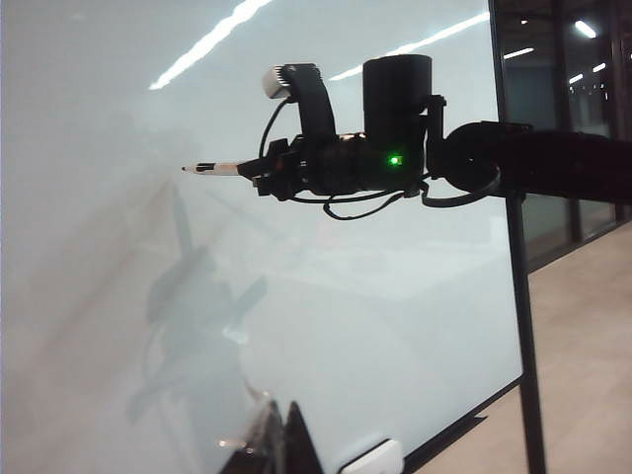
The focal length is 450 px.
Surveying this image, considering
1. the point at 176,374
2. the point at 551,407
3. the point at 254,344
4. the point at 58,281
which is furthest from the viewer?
the point at 551,407

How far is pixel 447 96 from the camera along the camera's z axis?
0.863 meters

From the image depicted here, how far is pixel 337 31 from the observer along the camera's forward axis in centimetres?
70.8

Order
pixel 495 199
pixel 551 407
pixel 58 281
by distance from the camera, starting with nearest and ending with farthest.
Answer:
pixel 58 281, pixel 495 199, pixel 551 407

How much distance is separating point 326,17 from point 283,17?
0.077m

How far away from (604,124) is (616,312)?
246.2 centimetres

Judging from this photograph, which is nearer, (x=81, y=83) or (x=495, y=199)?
(x=81, y=83)

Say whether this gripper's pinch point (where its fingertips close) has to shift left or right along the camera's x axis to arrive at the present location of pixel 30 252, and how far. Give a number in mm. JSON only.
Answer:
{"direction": "left", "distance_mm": 309}

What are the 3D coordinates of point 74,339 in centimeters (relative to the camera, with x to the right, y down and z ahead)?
(-28.6, 11.6, 51.6)

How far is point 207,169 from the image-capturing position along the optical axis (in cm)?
51.7

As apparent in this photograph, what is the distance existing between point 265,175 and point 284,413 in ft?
1.333

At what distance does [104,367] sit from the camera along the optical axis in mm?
535

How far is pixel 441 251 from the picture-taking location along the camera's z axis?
87.3cm

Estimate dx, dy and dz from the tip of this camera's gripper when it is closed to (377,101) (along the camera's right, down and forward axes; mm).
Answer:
(56, -157, 295)

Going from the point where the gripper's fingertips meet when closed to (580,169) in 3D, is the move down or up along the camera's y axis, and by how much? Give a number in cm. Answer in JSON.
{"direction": "up", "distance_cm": 8.9}

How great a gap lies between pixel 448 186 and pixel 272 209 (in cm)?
38.4

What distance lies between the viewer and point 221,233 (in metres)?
0.611

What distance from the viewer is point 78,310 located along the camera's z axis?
0.517 meters

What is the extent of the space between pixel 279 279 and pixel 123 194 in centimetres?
24.5

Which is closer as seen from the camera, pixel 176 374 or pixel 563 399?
pixel 176 374

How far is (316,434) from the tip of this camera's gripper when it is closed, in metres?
0.680

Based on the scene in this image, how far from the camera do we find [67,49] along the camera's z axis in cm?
49.9

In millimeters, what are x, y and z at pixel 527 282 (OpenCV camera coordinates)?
(470, 104, 1041)

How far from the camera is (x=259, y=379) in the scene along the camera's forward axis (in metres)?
0.654

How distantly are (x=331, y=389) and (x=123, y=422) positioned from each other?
0.314 m

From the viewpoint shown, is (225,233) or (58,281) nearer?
(58,281)

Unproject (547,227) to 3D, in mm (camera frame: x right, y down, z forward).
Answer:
(2085, -98, 4211)
